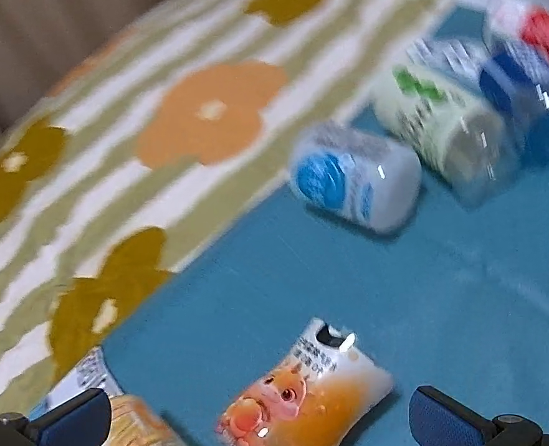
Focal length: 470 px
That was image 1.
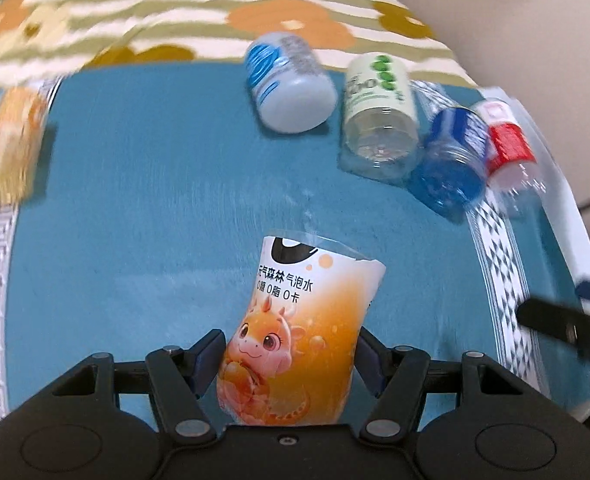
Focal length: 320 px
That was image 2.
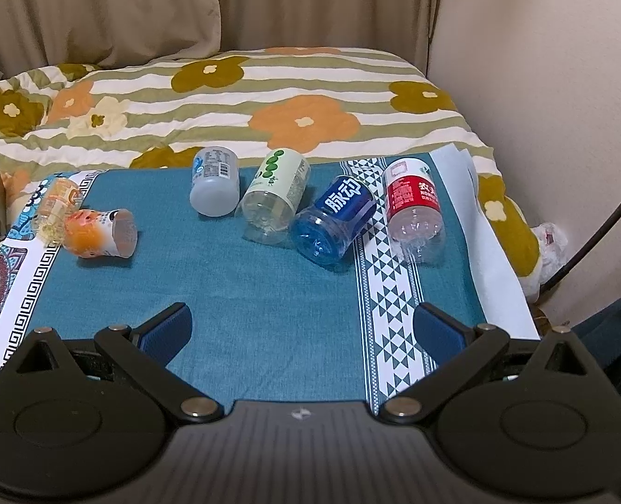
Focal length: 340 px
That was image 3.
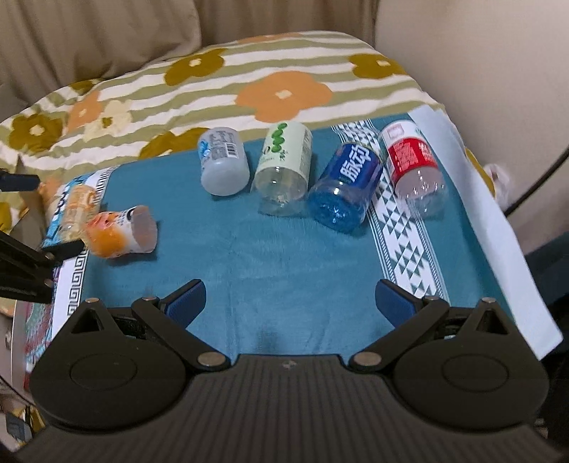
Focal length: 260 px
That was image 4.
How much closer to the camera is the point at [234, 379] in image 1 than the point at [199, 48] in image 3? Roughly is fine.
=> 87 cm
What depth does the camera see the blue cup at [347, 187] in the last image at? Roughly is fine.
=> 26 cm
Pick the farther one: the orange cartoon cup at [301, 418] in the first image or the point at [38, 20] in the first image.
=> The point at [38, 20] in the first image
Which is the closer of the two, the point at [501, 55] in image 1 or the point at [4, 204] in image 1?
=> The point at [501, 55] in image 1
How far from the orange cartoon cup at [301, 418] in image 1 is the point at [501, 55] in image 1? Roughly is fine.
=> 30 cm
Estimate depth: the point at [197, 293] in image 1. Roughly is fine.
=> 34 cm
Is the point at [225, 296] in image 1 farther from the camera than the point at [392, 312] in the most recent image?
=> Yes
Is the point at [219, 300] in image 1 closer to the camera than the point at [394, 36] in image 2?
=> Yes
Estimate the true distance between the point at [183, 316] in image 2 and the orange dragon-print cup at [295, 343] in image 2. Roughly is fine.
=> 11 cm
